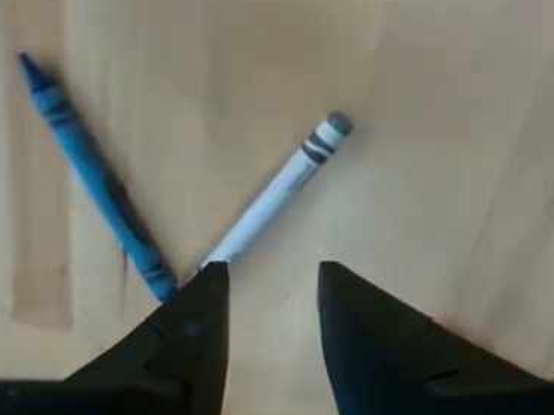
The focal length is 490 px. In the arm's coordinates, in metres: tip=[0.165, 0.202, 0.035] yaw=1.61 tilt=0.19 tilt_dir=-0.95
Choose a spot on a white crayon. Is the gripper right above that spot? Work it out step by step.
White crayon: pixel (277, 194)
Going straight down, the gripper lands at: (291, 199)
Error right in the picture ≈ -0.004 m
Error up in the picture ≈ 0.002 m
Picture right, in the arm's axes = (cos(yaw), sin(yaw)) = (cos(1.61), sin(1.61)) = (-0.039, 0.999)
Picture up, in the arm's axes = (-sin(yaw), cos(yaw)) = (-0.999, -0.039)
Move = error right × picture right + error up × picture up = -0.004 × (-0.039, 0.999) + 0.002 × (-0.999, -0.039) = (-0.002, -0.004) m
Target = tip + move = (0.165, 0.202) + (-0.002, -0.004) = (0.163, 0.198) m
Distance to move = √((-0.002)² + (-0.004)²) = 0.004 m
Lined up (within 0.02 m)? 0.004 < 0.02, so yes
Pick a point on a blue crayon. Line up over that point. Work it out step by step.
Blue crayon: pixel (93, 176)
Going straight down, the gripper lands at: (291, 199)
Error right in the picture ≈ -0.063 m
Error up in the picture ≈ 0.005 m
Picture right, in the arm's axes = (cos(yaw), sin(yaw)) = (cos(1.61), sin(1.61)) = (-0.039, 0.999)
Picture up, in the arm's axes = (-sin(yaw), cos(yaw)) = (-0.999, -0.039)
Move = error right × picture right + error up × picture up = -0.063 × (-0.039, 0.999) + 0.005 × (-0.999, -0.039) = (-0.003, -0.063) m
Target = tip + move = (0.165, 0.202) + (-0.003, -0.063) = (0.162, 0.139) m
Distance to move = √((-0.003)² + (-0.063)²) = 0.063 m
Lined up to begin with (within 0.02 m)? 0.063 ≥ 0.02, so no
